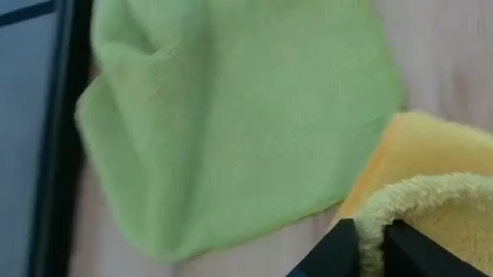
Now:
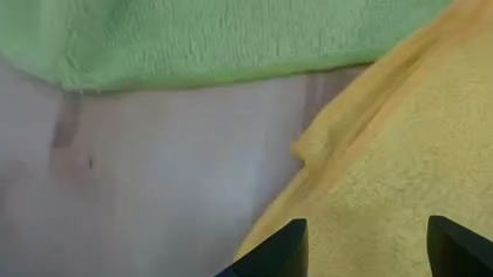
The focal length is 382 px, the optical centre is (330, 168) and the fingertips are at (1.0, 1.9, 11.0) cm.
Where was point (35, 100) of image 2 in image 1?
[154, 271]
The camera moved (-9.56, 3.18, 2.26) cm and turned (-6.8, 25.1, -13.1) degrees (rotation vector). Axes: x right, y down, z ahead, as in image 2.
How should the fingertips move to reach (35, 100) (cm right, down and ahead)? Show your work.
In image 1: (154, 271)
Lens distortion: small
Corrected for the turn = (154, 271) rotated by (6.8, -25.1, 13.1) degrees = (-137, 173)
Disparity in x = -137 - 35 = -172 px
Pixels from centre = -137 - 330 = -467 px
Depth = (focal length * move right - pixels from centre * move ahead) / disparity = (382 * (-9.56) - (-467) * 2.26) / (-172) = (-3651.92 - (-1055.42)) / (-172) = -2596.5 / (-172) = 15.1 cm
Right of the camera: about -11.9 cm
Down from the camera: about -2.8 cm
Offset = (right, down, depth) - fingertips = (-11.9, -2.8, 15.1) - (1.0, 1.9, 11.0) = (-12.9, -4.7, 4.1) cm
Between the fingers? no
